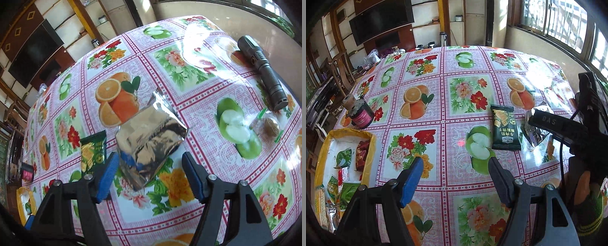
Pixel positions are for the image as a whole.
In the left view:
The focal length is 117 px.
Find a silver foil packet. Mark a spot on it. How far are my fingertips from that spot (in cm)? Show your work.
Where the fingertips would meet: pixel (150, 156), depth ~ 12.9 cm
Silver foil packet: pixel (151, 136), depth ~ 11.6 cm
Forward = object depth - fingertip depth = 11.6 - 12.9 = -1.3 cm
Right of the fingertips ~ 0.0 cm
Down from the fingertips ~ -2.5 cm
Total distance = sqrt(forward**2 + right**2 + down**2) = sqrt((-1.3)**2 + 0.0**2 + (-2.5)**2) = 2.8 cm
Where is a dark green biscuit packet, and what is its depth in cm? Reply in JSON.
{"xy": [93, 151], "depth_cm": 14.7}
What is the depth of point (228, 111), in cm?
12.2
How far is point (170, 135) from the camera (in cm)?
11.1
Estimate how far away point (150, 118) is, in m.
0.12
